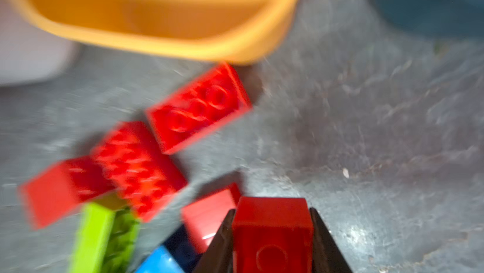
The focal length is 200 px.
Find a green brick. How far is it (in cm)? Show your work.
Location: (107, 235)
Edges: (76, 238), (132, 252)
Size in pixels = sqrt((132 - 76)**2 + (252 - 238)**2) = 58 px
Actual size ~ 4.0 cm
Depth = focal length * actual size / size in pixels = 200 * 4.0 / 58 = 13.8 cm
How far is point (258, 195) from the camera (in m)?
0.146
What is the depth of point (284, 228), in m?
0.072
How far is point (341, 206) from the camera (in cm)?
13.8
